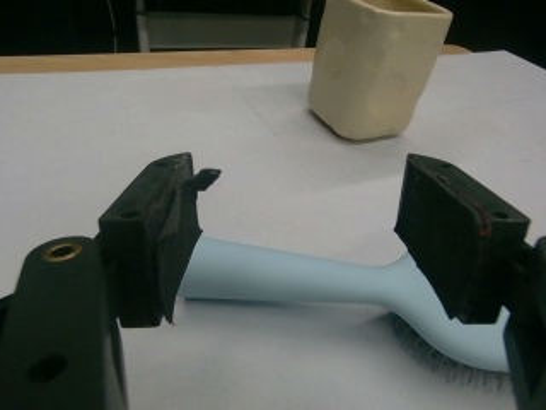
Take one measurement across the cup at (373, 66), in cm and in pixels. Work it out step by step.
Physical span ≈ 9.3 cm
Opposite edges: (316, 55), (426, 77)
Apparent span = √((426 - 316)² + (77 - 55)²) = 112 px
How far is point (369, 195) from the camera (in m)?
0.275
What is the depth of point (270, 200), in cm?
25.5
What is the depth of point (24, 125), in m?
0.280
